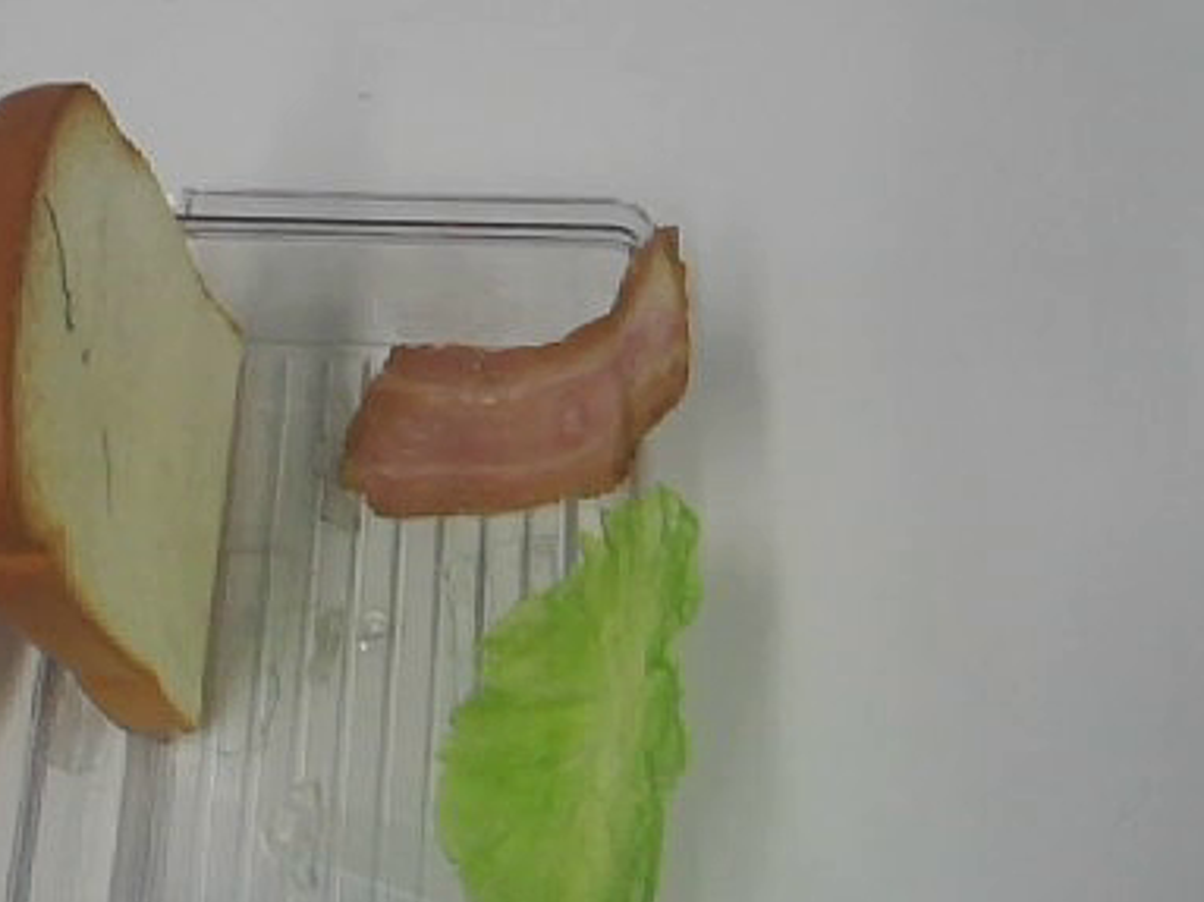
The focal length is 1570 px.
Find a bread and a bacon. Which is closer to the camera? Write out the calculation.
Bread: pixel (77, 366), depth ≈ 29.3 cm
Bacon: pixel (466, 429), depth ≈ 39.8 cm
Comparison: 29.3 < 39.8
Closer: bread
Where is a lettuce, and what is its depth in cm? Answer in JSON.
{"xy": [564, 755], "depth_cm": 36.0}
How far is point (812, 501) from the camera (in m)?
0.40
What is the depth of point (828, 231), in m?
0.42
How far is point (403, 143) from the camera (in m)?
0.43
